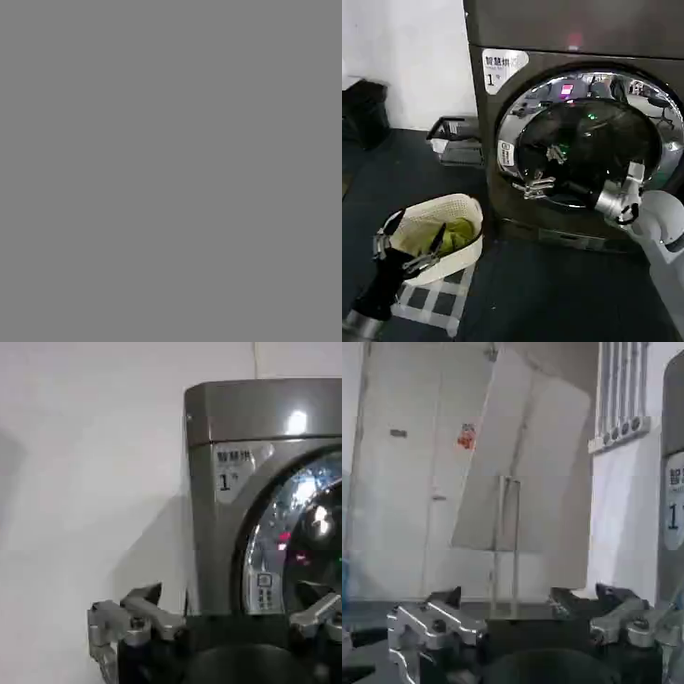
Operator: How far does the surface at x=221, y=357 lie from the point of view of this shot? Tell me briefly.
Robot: Around 1.60 m.
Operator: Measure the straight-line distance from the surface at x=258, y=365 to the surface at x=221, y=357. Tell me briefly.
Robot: Around 0.20 m, point to point.
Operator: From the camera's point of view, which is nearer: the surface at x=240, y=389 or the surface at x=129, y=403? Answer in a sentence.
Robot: The surface at x=240, y=389 is closer to the camera.
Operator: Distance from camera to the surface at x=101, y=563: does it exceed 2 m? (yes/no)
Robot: No.
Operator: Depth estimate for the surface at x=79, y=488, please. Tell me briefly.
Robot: Roughly 1.43 m.
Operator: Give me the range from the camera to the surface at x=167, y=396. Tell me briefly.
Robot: 1.54 m or so.
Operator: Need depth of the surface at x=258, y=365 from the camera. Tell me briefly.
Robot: About 1.57 m from the camera.
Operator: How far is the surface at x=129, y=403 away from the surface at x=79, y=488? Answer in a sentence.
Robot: That's roughly 0.48 m.
